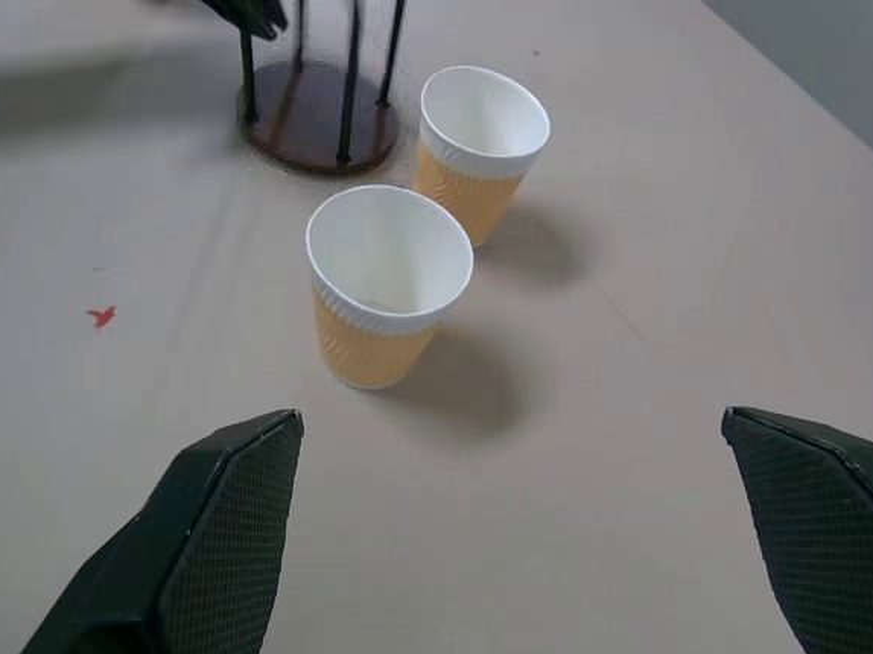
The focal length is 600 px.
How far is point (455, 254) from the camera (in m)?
0.286
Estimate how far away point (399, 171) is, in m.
0.405
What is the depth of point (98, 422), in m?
0.272
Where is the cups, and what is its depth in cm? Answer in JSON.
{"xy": [391, 282], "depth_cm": 33.0}
